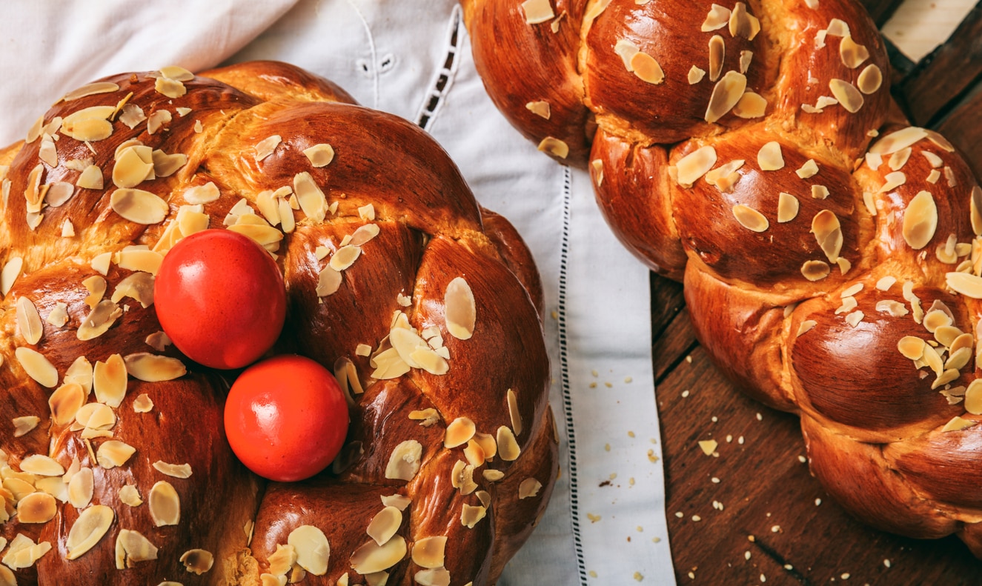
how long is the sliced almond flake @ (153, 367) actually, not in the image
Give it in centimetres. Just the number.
2.1
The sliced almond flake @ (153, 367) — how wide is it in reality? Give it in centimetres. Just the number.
0.9
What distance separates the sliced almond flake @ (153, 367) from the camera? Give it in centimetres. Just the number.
36.0
